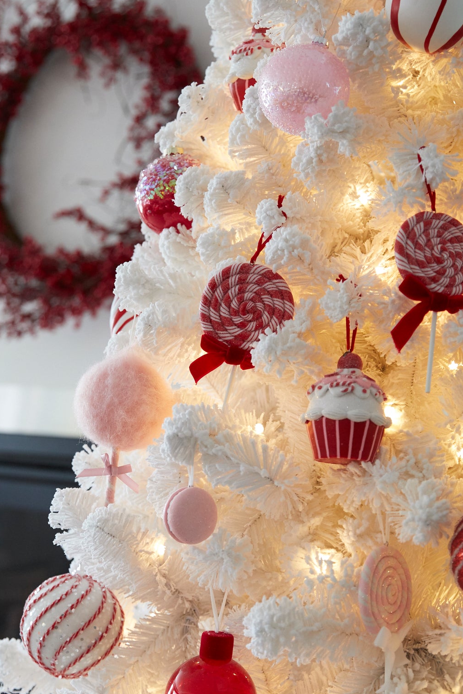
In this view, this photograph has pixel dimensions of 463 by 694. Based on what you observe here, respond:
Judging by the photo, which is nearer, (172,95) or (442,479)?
(442,479)

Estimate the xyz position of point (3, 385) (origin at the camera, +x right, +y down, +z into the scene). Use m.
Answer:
(-0.53, 0.09, 1.56)

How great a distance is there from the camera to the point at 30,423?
1509 millimetres

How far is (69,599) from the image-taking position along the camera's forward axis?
25.1 inches

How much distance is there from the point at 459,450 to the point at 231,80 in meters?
0.45

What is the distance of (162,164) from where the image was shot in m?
0.75

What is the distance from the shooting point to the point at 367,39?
601mm

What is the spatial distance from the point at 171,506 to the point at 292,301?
8.3 inches

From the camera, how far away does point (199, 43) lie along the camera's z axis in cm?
142

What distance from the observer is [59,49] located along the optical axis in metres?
1.55

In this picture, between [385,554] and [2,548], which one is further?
[2,548]

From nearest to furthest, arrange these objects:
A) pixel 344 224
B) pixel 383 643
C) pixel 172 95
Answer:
pixel 383 643 < pixel 344 224 < pixel 172 95

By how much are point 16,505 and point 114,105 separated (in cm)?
91

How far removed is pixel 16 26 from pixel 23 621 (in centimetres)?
137

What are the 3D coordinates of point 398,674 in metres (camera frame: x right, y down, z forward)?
(0.14, 0.27, 0.56)

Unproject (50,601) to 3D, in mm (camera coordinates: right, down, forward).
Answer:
(-175, 247, 641)

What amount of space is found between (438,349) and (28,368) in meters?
1.13

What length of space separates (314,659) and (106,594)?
220 mm

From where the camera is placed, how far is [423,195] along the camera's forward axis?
1.92 ft

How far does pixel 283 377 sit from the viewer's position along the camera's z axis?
2.03 ft

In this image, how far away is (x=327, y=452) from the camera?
0.55 metres

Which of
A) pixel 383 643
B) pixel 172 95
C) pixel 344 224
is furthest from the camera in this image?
pixel 172 95
